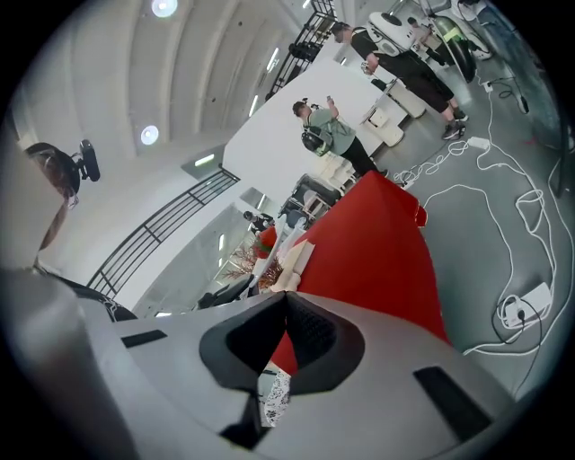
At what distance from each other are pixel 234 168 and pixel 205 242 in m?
2.576

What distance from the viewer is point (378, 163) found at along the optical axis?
84.36 inches

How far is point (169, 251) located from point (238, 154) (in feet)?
10.788

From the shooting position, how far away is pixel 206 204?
3543mm

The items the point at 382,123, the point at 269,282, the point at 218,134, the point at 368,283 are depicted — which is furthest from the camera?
the point at 218,134

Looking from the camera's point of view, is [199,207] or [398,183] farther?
[199,207]

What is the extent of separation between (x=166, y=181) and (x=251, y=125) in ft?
10.109

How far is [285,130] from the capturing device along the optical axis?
9.382 feet

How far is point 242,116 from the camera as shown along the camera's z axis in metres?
5.952

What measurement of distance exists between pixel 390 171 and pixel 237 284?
236.2 centimetres

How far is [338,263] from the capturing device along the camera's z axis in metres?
0.350

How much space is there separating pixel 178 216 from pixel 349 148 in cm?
408.4

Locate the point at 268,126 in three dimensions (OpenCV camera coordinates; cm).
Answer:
(-50.0, -255.9, 292.9)

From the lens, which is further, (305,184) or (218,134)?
(218,134)

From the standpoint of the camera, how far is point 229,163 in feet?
13.520

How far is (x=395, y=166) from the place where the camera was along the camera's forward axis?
1577 mm

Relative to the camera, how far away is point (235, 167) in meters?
4.135

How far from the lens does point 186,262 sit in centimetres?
326.0

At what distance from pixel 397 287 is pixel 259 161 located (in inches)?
164.14

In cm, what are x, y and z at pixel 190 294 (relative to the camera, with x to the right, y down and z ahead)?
(-404.9, 276.9, 461.9)

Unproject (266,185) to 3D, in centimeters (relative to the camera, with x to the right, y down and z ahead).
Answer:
(-68.2, -133.5, 413.0)

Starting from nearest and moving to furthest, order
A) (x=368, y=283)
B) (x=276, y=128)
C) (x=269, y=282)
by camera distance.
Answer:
(x=368, y=283)
(x=269, y=282)
(x=276, y=128)
